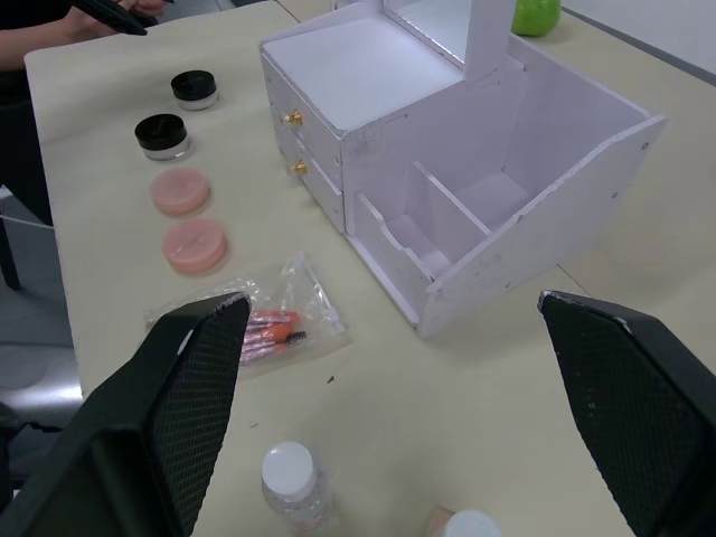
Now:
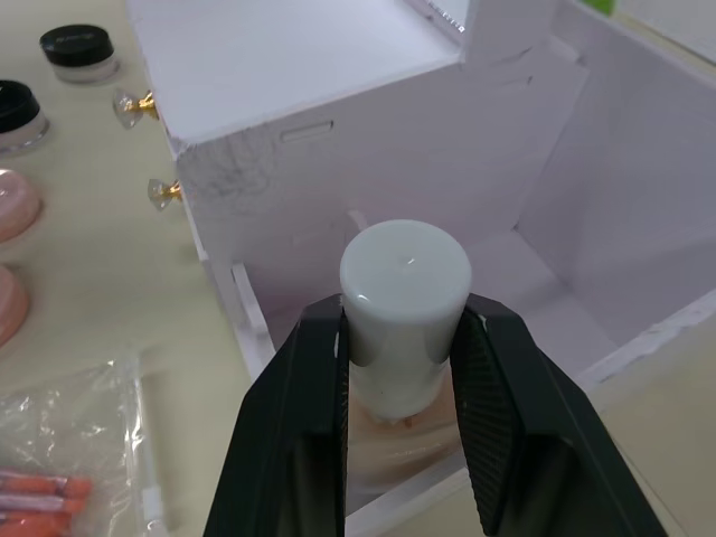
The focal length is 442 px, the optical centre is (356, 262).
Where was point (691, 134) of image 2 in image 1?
[578, 101]
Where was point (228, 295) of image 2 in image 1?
[354, 212]
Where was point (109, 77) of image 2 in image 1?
[214, 105]
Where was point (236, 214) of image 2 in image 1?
[362, 165]
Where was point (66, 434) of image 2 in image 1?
[274, 297]
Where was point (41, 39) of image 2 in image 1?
[173, 84]
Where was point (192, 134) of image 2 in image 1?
[349, 126]
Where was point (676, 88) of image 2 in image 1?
[568, 81]
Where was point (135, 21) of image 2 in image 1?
[289, 74]
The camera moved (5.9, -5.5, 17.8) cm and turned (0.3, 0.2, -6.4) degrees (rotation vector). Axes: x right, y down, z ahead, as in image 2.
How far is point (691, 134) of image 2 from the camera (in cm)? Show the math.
In image 1: (578, 101)
Lens distortion: small
Without the rotation = (578, 101) rotated by (-0.3, -0.2, 6.4) degrees = (592, 129)
Shift in x = 592 - 691 = -99 px
Pixels from centre = 592 - 356 = 236 px
Depth = (focal length * move right - pixels from centre * move ahead) / shift = (442 * 5.9 - 236 * 17.8) / (-99) = (2607.8 - 4200.8) / (-99) = -1593 / (-99) = 16.1 cm
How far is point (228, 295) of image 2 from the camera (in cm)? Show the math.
In image 1: (354, 212)
Lens distortion: small
Without the rotation = (354, 212) rotated by (-0.3, -0.2, 6.4) degrees = (358, 214)
Shift in x = 358 - 228 = 130 px
Pixels from centre = 358 - 356 = 2 px
Depth = (focal length * move right - pixels from centre * move ahead) / shift = (442 * 5.9 - 2 * 17.8) / 130 = (2607.8 - 35.6) / 130 = 2572.2 / 130 = 19.8 cm
